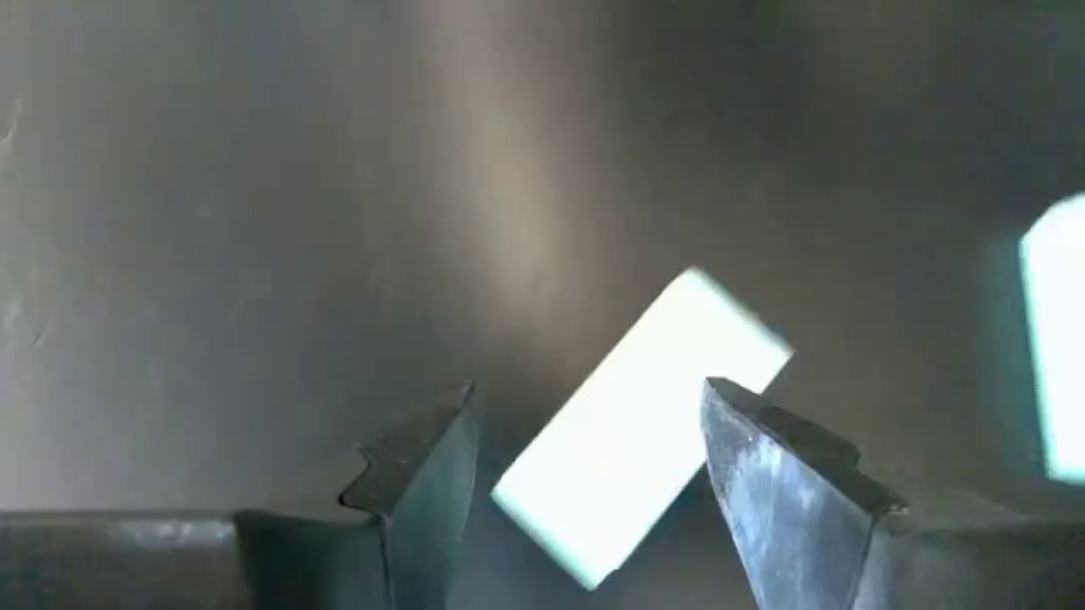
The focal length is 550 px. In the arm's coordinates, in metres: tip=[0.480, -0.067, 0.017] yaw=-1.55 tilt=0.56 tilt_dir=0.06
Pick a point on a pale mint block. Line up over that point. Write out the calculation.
Pale mint block: at (641, 422)
Going straight down, the gripper lands at: (592, 408)
Offset right in the image ≈ 0.010 m
Offset up in the image ≈ -0.003 m
Image right, in the arm's axes = (cos(yaw), sin(yaw)) = (cos(-1.55), sin(-1.55)) = (0.021, -1.000)
Image up, in the arm's axes = (-sin(yaw), cos(yaw)) = (1.000, 0.021)
Move = offset right × image right + offset up × image up = 0.010 × (0.021, -1.000) + (-0.003) × (1.000, 0.021) = (-0.003, -0.010) m
Goal = tip + move = (0.480, -0.067) + (-0.003, -0.010) = (0.477, -0.077) m
Distance to move = √((-0.003)² + (-0.010)²) = 0.010 m
Lined up before moving (within 0.02 m)? 0.010 < 0.02, so yes
